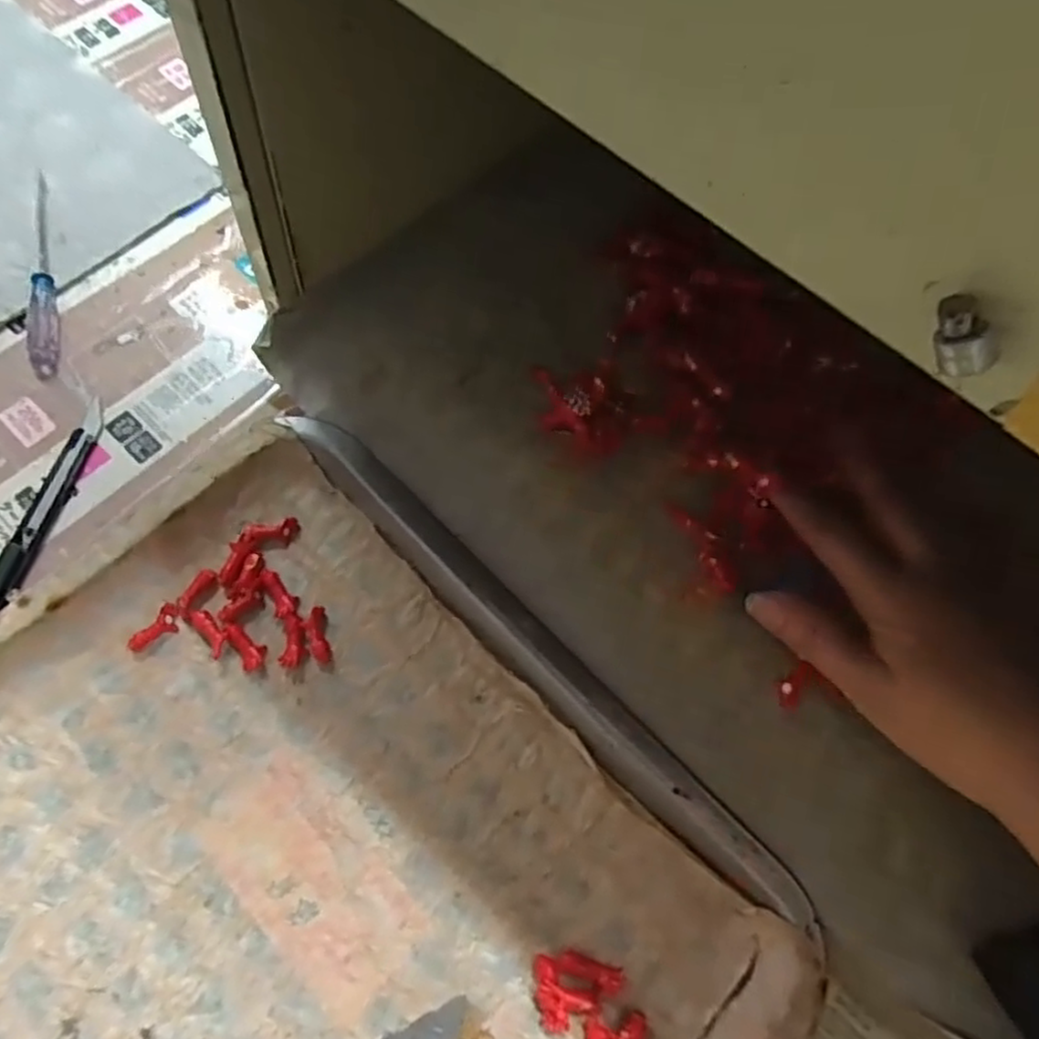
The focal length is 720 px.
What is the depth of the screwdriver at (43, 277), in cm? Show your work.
Edge pixels: (44, 175), (43, 380)
Physical size parallel to the image plane ≈ 10.5 cm
Size in pixels = sqrt((44 - 43)^2 + (380 - 175)^2) = 205 px
Depth = focal length * physical size / size in pixels = 720 * 10.5 / 205 = 36.9 cm
